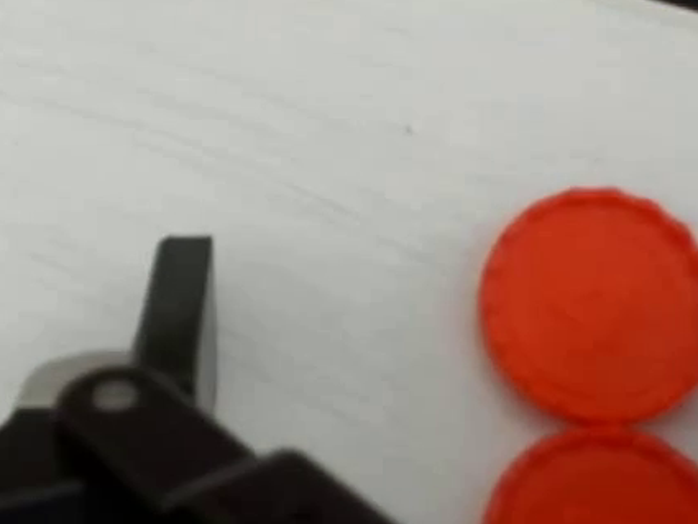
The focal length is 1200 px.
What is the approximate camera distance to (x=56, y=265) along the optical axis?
0.540ft

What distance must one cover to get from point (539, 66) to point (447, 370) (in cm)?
4.6

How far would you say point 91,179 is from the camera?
16.8 centimetres

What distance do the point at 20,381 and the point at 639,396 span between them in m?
0.081

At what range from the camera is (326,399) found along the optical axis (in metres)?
0.161

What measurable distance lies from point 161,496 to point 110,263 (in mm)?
70

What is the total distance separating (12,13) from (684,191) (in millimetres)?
100

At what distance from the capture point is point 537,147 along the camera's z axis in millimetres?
170

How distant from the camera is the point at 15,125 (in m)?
0.169

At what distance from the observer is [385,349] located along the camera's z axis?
6.39 inches

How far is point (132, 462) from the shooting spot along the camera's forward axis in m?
0.109

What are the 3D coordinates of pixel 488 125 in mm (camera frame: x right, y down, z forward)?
(20, -19, 170)

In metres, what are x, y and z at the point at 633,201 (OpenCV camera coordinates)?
(0.038, -0.008, 0.163)

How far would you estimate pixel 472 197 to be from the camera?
16.8cm

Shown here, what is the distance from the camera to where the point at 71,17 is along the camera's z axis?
6.83 inches

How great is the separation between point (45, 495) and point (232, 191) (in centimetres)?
6.4

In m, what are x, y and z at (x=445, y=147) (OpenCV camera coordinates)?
(0.013, -0.016, 0.169)

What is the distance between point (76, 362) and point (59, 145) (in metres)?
0.033
